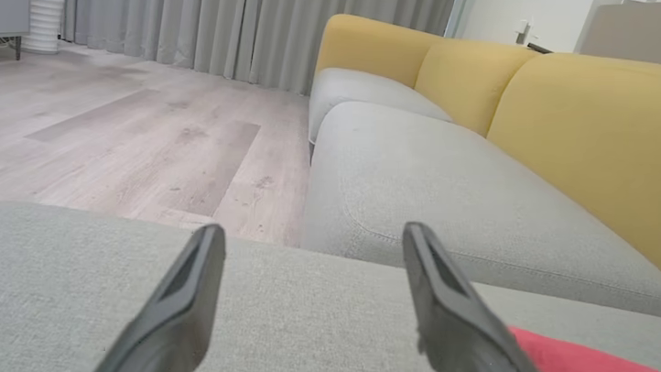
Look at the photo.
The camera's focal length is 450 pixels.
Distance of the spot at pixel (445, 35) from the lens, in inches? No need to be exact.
142in
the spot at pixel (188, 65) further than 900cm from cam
no
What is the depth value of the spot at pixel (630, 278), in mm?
659mm
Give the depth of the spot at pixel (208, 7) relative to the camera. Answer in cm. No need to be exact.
348cm
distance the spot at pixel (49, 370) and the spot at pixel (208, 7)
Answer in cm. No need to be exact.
367cm
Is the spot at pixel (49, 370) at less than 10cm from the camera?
no
